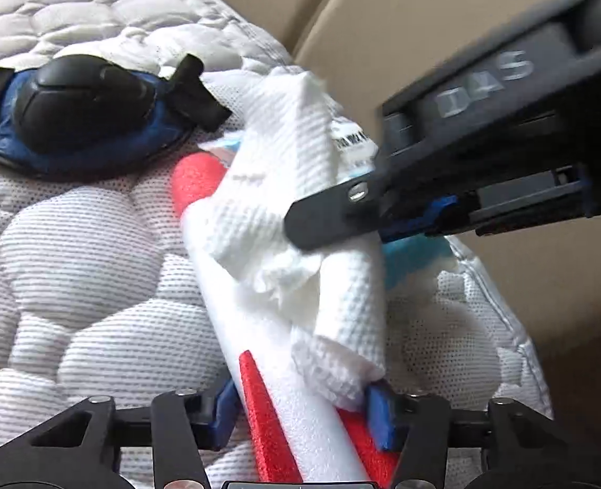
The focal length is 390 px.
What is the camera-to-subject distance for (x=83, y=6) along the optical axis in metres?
0.246

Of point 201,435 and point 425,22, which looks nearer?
point 201,435

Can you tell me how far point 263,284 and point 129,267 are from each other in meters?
0.065

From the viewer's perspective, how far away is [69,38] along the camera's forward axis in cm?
21.9

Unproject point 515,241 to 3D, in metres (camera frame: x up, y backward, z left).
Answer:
(0.005, -0.250, -0.153)

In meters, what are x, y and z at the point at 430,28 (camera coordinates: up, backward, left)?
(0.153, -0.237, -0.090)

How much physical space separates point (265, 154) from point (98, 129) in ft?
0.299

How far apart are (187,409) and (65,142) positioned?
138 mm

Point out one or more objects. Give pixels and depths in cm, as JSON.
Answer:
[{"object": "mattress", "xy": [34, 291], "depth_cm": 13.0}]

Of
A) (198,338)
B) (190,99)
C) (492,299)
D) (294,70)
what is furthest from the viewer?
(294,70)

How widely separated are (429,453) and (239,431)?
0.086 m

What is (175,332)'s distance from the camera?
0.146m

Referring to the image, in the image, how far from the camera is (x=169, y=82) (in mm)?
194

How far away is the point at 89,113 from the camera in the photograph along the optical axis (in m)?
0.162

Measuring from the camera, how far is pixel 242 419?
0.445 ft

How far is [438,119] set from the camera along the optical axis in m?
0.078

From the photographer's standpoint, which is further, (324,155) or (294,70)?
(294,70)

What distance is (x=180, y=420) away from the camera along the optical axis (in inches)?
3.28
